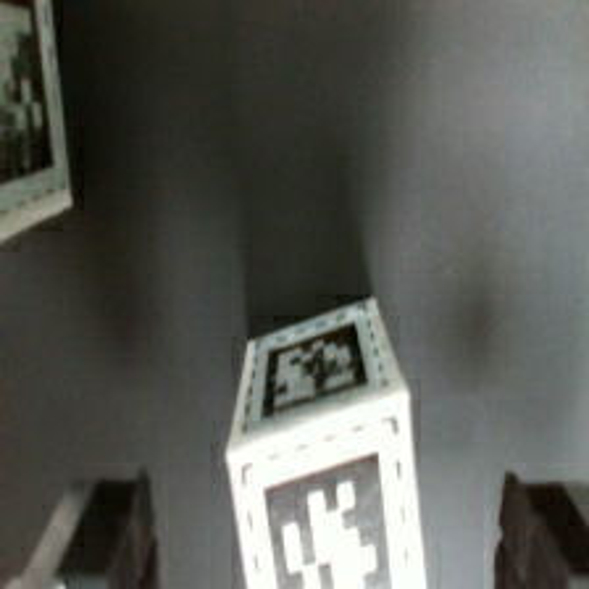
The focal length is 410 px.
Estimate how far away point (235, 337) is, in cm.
9.9
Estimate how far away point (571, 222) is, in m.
0.095
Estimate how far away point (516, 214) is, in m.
0.095
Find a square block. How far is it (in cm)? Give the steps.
Location: (322, 464)
Edge pixels: (227, 459), (410, 442)
Span in pixels = sqrt((410 - 227)^2 + (459 - 442)^2) = 184 px
Real span ≈ 3.1 cm
Distance = focal length * real span / span in pixels = 410 * 3.1 / 184 = 6.9 cm
